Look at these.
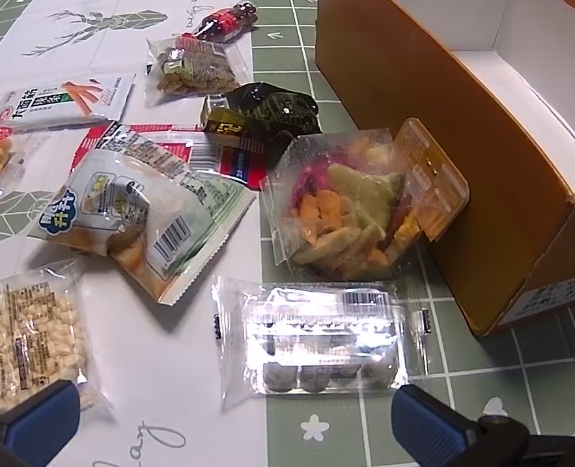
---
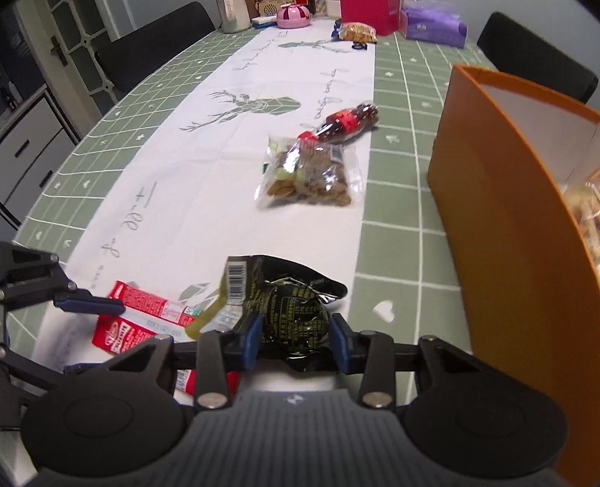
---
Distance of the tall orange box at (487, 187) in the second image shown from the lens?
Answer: 13.4 centimeters.
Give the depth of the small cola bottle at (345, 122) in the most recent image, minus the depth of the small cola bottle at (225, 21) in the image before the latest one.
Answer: -18.0 centimeters.
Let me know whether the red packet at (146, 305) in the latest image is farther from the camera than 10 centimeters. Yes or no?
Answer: Yes.
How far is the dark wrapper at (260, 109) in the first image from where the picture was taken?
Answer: 34.6 centimeters.
